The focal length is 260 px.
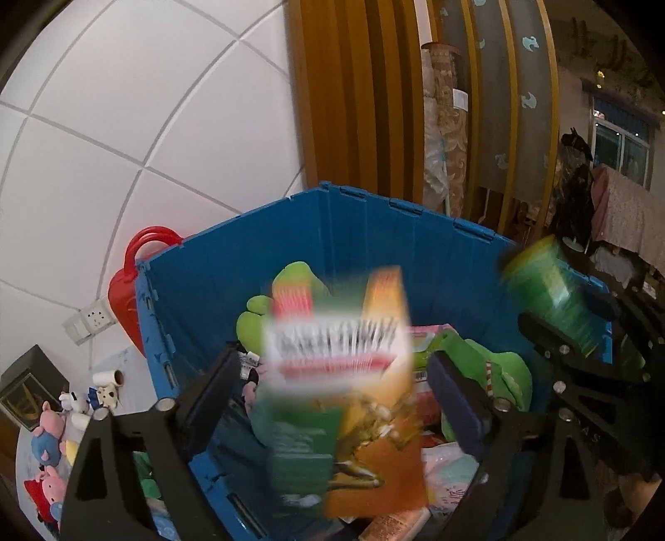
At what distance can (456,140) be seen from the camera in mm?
895

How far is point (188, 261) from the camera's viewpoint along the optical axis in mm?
391

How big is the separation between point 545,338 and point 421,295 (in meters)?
0.315

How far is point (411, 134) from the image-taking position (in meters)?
0.767

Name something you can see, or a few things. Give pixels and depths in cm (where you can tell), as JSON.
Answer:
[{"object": "red plastic heart-shaped case", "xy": [125, 287], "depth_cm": 40.5}, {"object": "pale tabletop", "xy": [121, 362], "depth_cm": 51.2}, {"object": "blue folding plastic crate", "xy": [374, 233], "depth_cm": 45.2}, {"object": "barcode", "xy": [339, 375]}]

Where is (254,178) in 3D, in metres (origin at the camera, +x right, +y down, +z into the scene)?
(-0.213, -0.282, 0.651)

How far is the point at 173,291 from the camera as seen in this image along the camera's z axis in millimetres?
384

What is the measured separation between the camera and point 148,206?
19.22 inches

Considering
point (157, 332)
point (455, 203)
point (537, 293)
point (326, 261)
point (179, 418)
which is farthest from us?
point (455, 203)

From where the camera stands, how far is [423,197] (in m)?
0.961

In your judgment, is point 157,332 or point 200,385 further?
point 157,332

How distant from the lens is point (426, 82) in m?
0.743

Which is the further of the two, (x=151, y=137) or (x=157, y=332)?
(x=151, y=137)

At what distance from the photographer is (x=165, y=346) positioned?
0.609 ft

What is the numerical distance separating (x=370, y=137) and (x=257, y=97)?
1.121 ft

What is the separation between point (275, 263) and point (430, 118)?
33.84 inches

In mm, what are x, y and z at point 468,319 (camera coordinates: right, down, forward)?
(222, 64, 367)

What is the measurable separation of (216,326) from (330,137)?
552 mm
